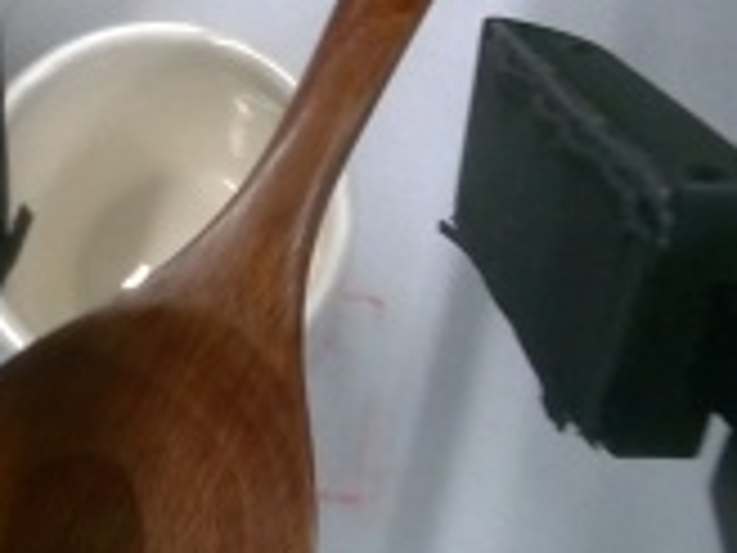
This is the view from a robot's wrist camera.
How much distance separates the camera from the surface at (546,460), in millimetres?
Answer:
217 mm
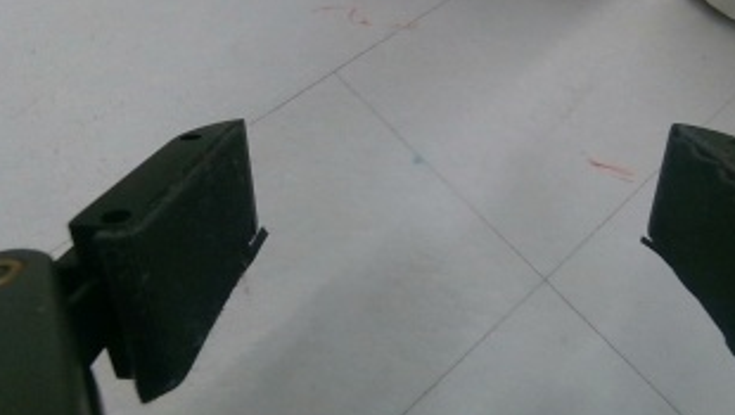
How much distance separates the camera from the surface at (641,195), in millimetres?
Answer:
144 mm
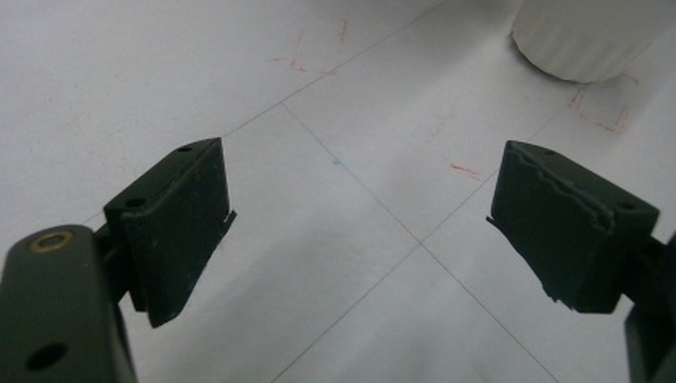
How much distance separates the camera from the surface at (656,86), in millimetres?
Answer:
184 mm
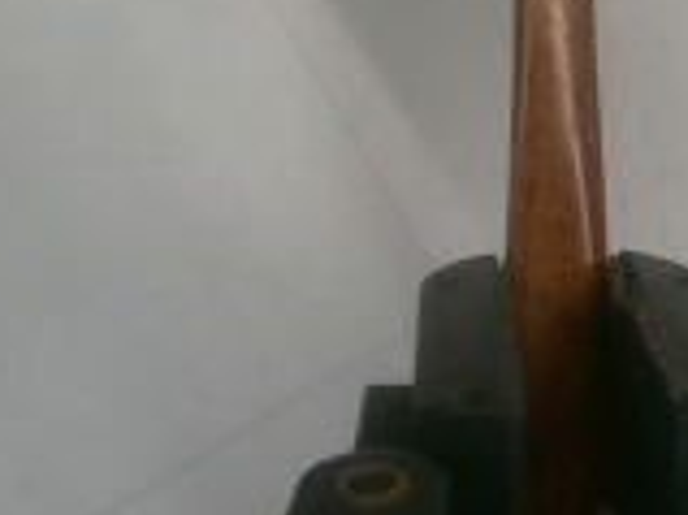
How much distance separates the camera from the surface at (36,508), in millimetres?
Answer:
179 mm
